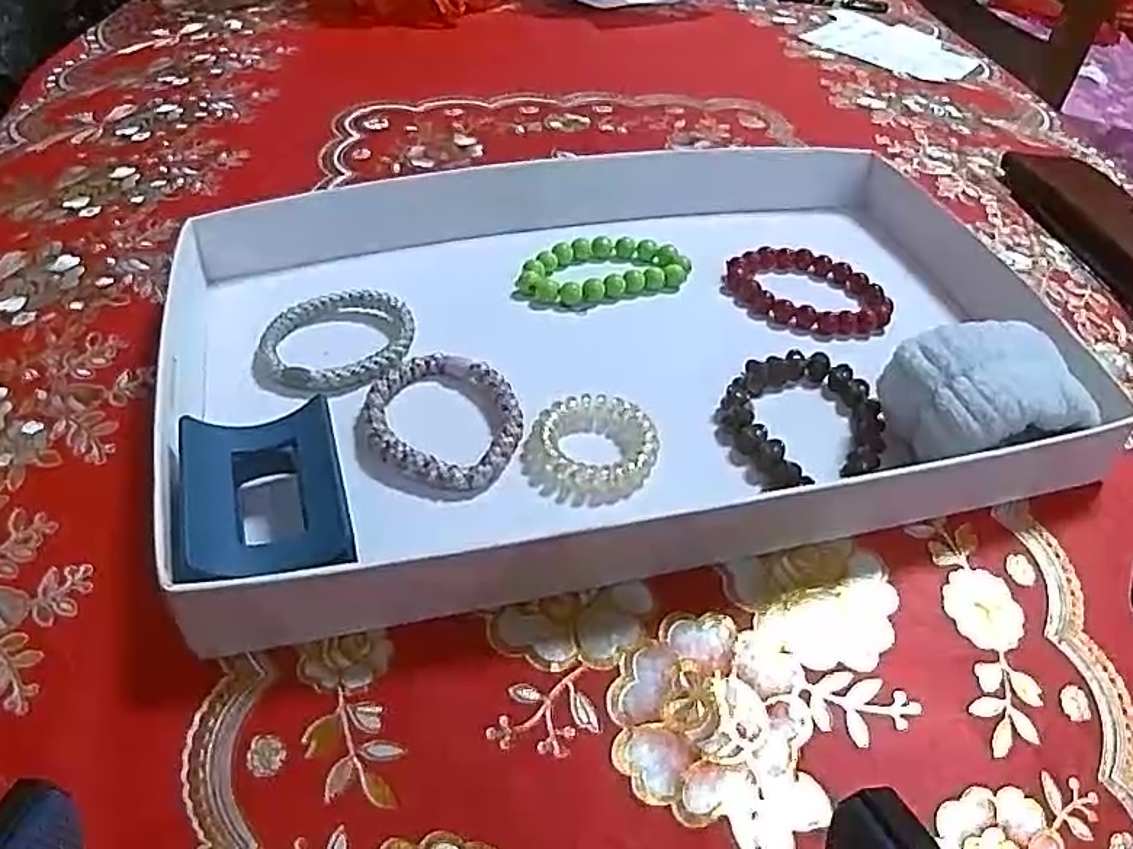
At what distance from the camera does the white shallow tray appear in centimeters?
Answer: 38.7 cm
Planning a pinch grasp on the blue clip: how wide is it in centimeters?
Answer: 4.9 cm
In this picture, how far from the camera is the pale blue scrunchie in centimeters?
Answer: 25.1 cm
